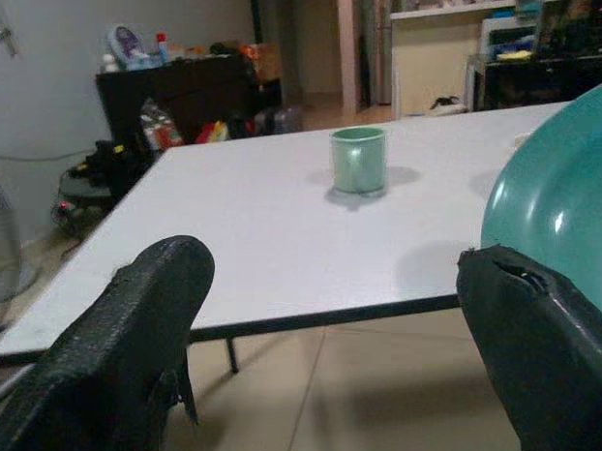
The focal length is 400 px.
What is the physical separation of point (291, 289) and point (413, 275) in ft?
0.363

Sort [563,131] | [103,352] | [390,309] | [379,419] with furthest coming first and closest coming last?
[379,419], [390,309], [563,131], [103,352]

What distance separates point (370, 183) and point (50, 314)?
15.33 inches

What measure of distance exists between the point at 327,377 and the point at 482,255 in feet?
3.240

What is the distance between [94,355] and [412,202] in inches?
18.36

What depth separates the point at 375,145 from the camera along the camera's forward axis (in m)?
0.513

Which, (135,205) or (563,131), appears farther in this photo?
(135,205)

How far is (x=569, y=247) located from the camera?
0.229 metres

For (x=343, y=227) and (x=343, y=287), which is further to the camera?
(x=343, y=227)

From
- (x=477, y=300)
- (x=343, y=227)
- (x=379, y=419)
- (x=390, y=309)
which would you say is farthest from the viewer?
(x=379, y=419)

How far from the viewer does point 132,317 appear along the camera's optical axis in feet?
0.210

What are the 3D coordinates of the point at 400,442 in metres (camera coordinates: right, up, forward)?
(0.209, -0.458, 0.824)

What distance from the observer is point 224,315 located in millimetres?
331

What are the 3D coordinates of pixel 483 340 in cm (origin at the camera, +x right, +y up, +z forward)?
(4.1, -2.6, 8.9)

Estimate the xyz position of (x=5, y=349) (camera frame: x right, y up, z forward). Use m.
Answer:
(-0.255, -0.107, 0.338)

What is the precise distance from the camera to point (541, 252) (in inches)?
8.45

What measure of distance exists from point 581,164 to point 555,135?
0.076ft

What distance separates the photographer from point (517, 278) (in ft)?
0.250

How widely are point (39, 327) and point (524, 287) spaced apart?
0.412 meters

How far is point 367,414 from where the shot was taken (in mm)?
898

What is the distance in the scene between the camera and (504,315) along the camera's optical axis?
0.259ft

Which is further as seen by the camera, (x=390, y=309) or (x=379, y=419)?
(x=379, y=419)

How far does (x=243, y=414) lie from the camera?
0.920 meters
